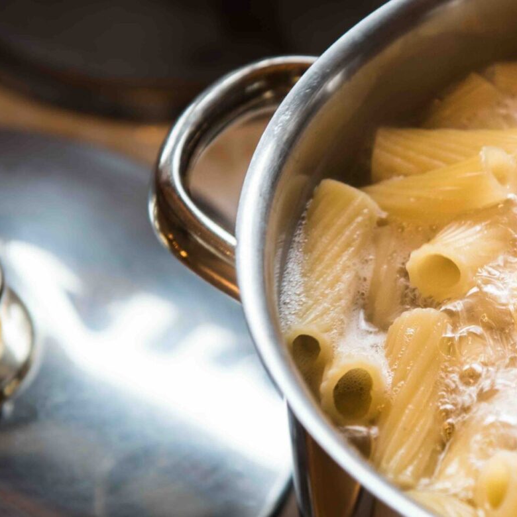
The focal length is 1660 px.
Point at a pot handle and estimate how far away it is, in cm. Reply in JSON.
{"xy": [189, 145], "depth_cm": 35.2}
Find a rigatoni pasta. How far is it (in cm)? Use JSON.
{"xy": [329, 272], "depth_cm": 36.2}
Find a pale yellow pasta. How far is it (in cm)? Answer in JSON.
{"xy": [467, 144], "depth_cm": 38.4}
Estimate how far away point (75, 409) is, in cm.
45.2
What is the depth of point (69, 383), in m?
0.459
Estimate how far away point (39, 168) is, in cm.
52.0
